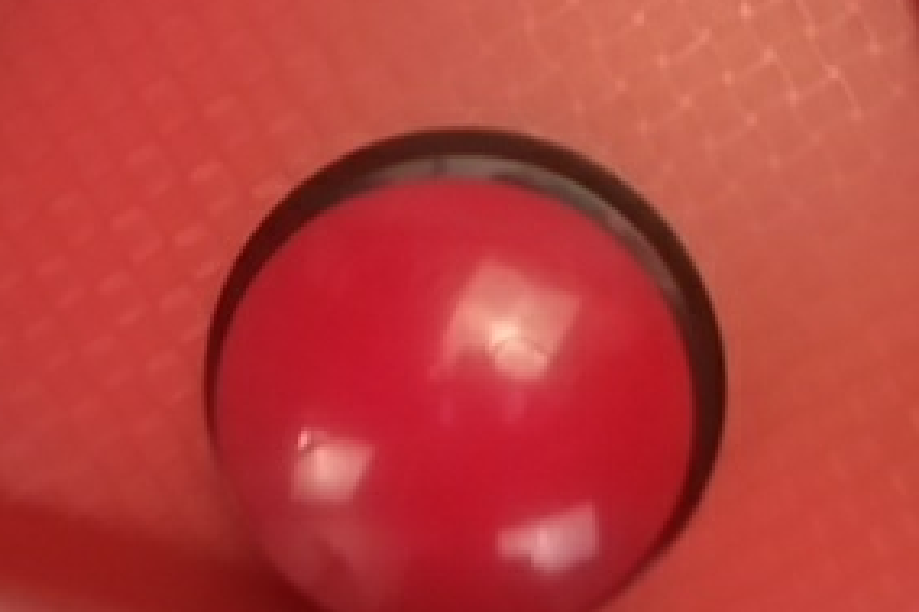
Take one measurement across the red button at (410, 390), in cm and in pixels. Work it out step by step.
Physical size: about 7.8 cm
Endpoints: (205, 390), (723, 390)
Size in pixels = 723 - 205 = 518 px
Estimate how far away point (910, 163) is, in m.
0.18
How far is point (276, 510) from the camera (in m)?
0.15
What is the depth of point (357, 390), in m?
0.15
